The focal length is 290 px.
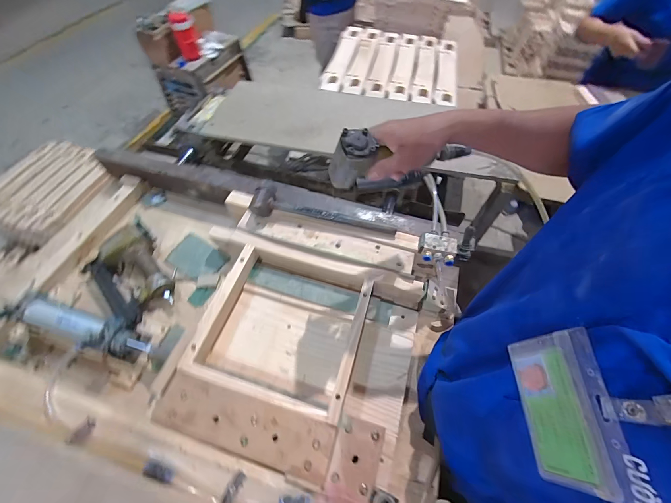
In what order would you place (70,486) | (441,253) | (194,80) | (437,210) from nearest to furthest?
(70,486) → (441,253) → (437,210) → (194,80)

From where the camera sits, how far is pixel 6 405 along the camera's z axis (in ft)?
1.46

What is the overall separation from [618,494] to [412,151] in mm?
373

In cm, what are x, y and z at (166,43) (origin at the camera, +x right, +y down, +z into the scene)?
(-99.2, -122.6, 172.0)

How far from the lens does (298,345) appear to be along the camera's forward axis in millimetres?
581

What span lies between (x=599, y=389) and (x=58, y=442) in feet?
2.07

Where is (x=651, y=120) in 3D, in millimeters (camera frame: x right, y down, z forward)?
(266, -110, 246)

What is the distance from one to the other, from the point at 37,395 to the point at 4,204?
4.374 feet

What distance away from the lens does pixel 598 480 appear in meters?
0.19

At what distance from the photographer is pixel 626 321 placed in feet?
0.61

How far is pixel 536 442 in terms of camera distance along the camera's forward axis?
243 mm

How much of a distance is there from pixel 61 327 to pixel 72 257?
203mm

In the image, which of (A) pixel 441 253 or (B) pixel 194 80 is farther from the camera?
(B) pixel 194 80

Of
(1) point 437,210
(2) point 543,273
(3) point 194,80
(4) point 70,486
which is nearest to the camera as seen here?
(2) point 543,273

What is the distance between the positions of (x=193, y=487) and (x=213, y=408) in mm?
101

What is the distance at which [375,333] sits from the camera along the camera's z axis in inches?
23.46

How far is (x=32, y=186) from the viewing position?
1.37 m

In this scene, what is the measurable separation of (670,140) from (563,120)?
0.20 m

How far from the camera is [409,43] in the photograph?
44.20 inches

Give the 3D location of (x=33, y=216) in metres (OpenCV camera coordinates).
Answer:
(-1.352, -0.157, 1.308)

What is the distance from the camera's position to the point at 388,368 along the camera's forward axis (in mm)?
563

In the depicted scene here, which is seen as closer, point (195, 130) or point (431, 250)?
point (431, 250)

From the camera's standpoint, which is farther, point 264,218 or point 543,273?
point 264,218
